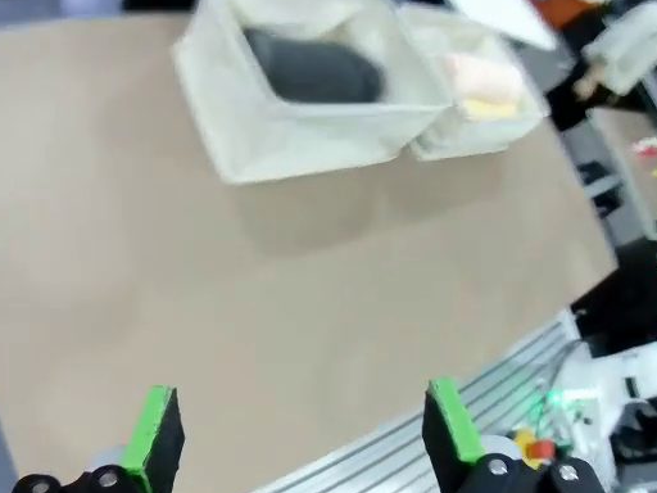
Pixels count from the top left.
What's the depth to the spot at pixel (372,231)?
Looking through the camera, the spot at pixel (372,231) is about 59.6 cm away.
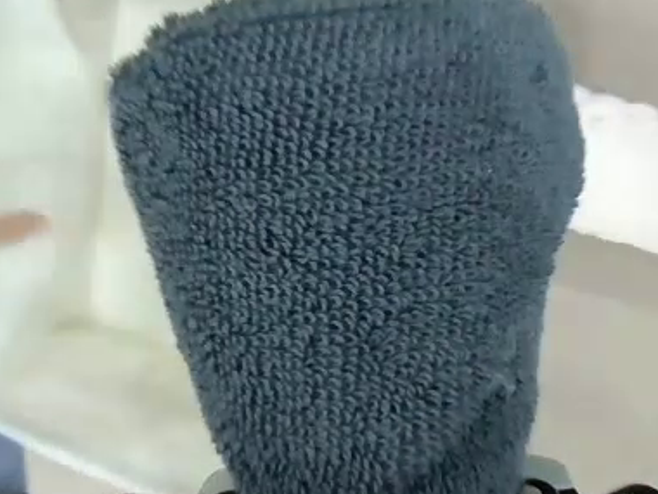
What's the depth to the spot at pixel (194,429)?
Looking through the camera, the spot at pixel (194,429) is about 34.0 cm away.
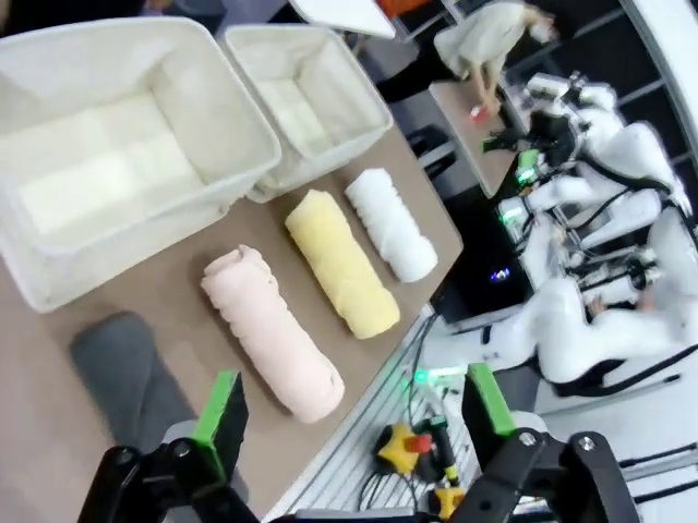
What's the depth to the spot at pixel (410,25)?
Looking through the camera, the spot at pixel (410,25) is about 388.7 cm away.
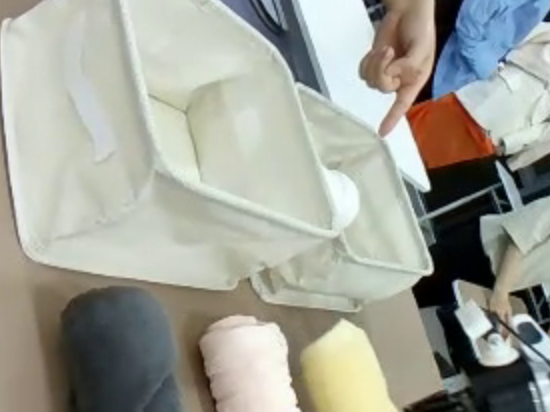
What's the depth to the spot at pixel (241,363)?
Looking through the camera, the spot at pixel (241,363) is about 60.0 cm away.
